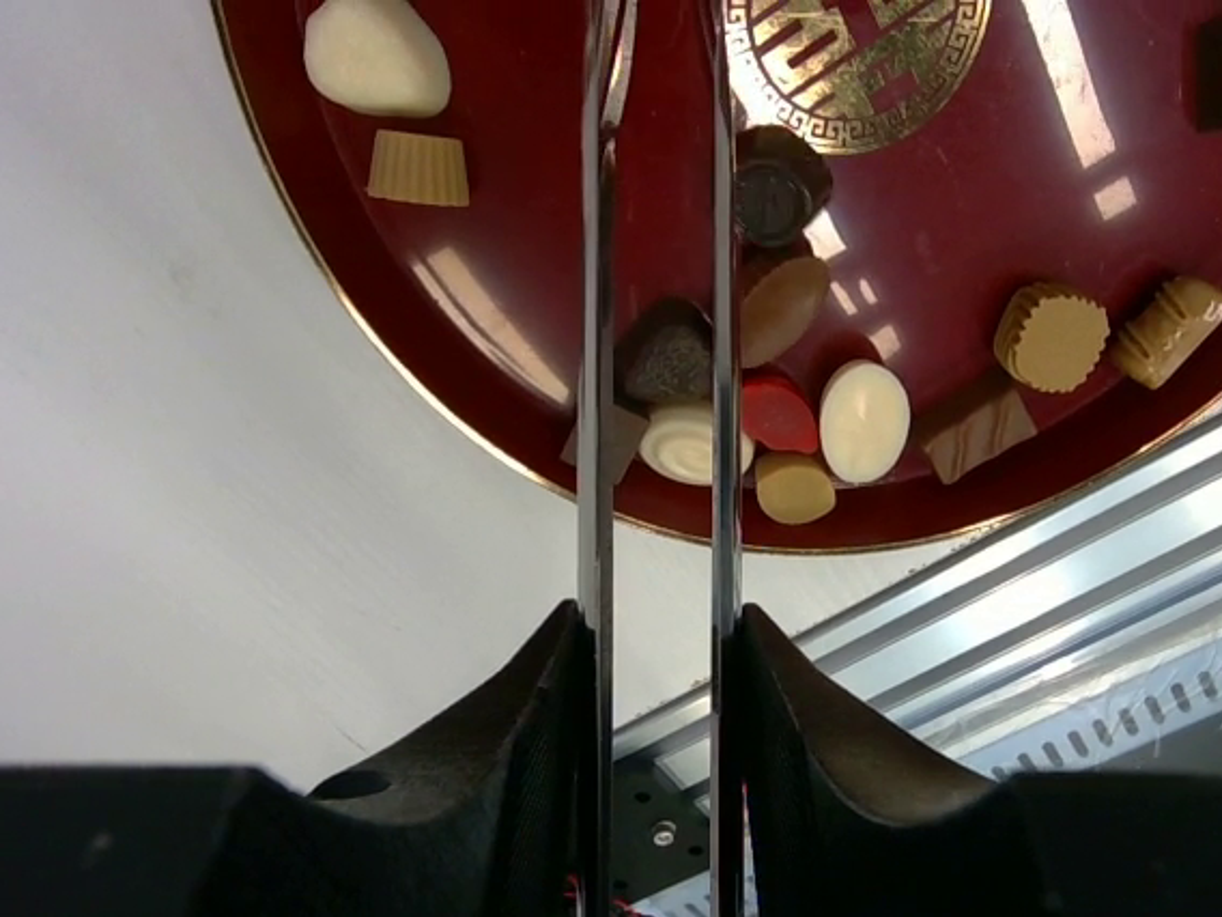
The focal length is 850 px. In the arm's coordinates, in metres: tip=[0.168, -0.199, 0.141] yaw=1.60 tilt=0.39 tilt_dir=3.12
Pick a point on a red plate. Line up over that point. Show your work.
Red plate: pixel (1050, 160)
Where the gripper would land: (653, 402)
Offset right in the picture ≈ 0.111 m
Offset up in the picture ≈ 0.066 m
Picture right, in the arm's axes = (cos(yaw), sin(yaw)) = (cos(1.60), sin(1.60)) = (-0.029, 1.000)
Picture up, in the arm's axes = (-sin(yaw), cos(yaw)) = (-1.000, -0.029)
Move = offset right * picture right + offset up * picture up = 0.111 * (-0.029, 1.000) + 0.066 * (-1.000, -0.029) = (-0.069, 0.109) m
Target = tip + move = (0.168, -0.199) + (-0.069, 0.109) = (0.099, -0.090) m
Length of the move = sqrt((-0.069)^2 + 0.109^2) = 0.129 m
Lined up to begin with (within 0.02 m)? 0.129 >= 0.02, so no
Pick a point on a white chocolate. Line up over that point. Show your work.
White chocolate: pixel (863, 410)
Where the gripper would land: (653, 402)
Offset right in the picture ≈ 0.062 m
Offset up in the picture ≈ -0.002 m
Picture right, in the arm's axes = (cos(yaw), sin(yaw)) = (cos(1.60), sin(1.60)) = (-0.029, 1.000)
Picture up, in the arm's axes = (-sin(yaw), cos(yaw)) = (-1.000, -0.029)
Move = offset right * picture right + offset up * picture up = 0.062 * (-0.029, 1.000) + (-0.002) * (-1.000, -0.029) = (0.000, 0.062) m
Target = tip + move = (0.168, -0.199) + (0.000, 0.062) = (0.168, -0.137) m
Length of the move = sqrt(0.000^2 + 0.062^2) = 0.062 m
Lined up to begin with (within 0.02 m)? 0.062 >= 0.02, so no
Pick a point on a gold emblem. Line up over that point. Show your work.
Gold emblem: pixel (855, 95)
Where the gripper would land: (653, 402)
Offset right in the picture ≈ 0.054 m
Offset up in the picture ≈ 0.081 m
Picture right, in the arm's axes = (cos(yaw), sin(yaw)) = (cos(1.60), sin(1.60)) = (-0.029, 1.000)
Picture up, in the arm's axes = (-sin(yaw), cos(yaw)) = (-1.000, -0.029)
Move = offset right * picture right + offset up * picture up = 0.054 * (-0.029, 1.000) + 0.081 * (-1.000, -0.029) = (-0.083, 0.052) m
Target = tip + move = (0.168, -0.199) + (-0.083, 0.052) = (0.085, -0.147) m
Length of the move = sqrt((-0.083)^2 + 0.052^2) = 0.098 m
Lined up to begin with (within 0.02 m)? 0.098 >= 0.02, so no
